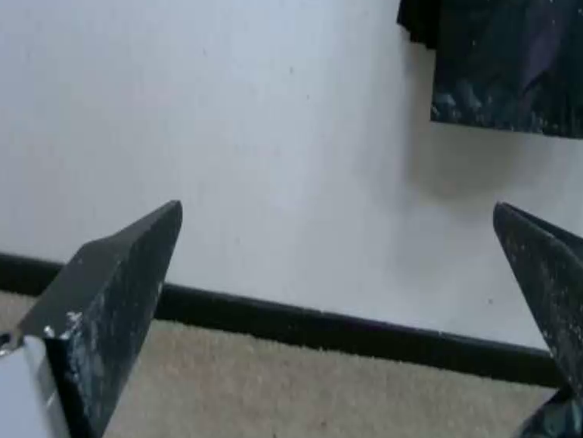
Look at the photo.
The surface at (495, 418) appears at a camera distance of 58.3 cm.
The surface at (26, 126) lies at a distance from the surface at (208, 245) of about 27.3 cm.
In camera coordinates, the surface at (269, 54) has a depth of 48.7 cm.
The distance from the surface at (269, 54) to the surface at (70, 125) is 28.4 cm.
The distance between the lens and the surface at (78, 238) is 58.7 cm.
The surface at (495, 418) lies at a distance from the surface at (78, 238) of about 67.9 cm.
